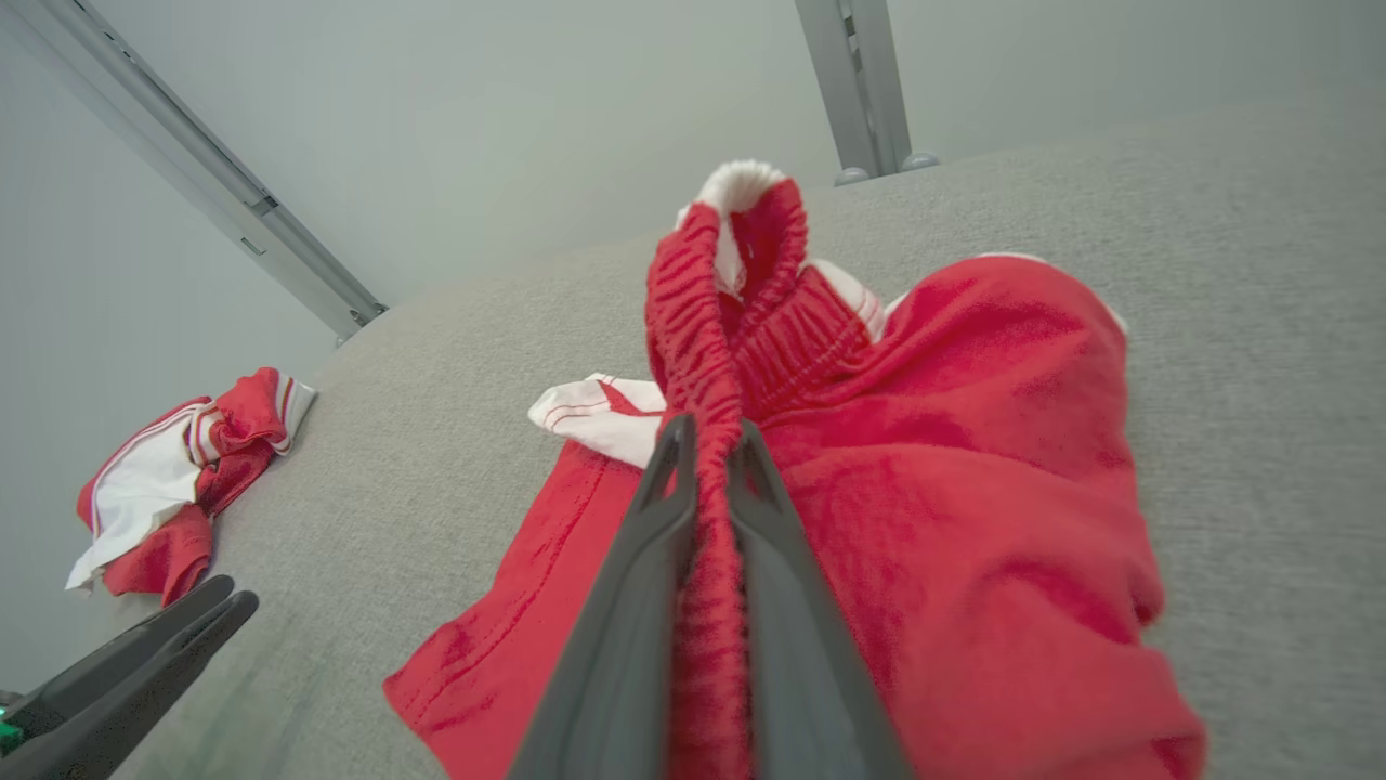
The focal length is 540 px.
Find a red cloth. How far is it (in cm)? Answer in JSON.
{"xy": [160, 567], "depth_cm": 33.0}
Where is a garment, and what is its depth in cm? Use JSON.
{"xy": [199, 453], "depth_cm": 37.7}
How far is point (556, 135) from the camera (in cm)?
66.9
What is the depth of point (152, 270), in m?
0.776
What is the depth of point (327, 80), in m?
0.711
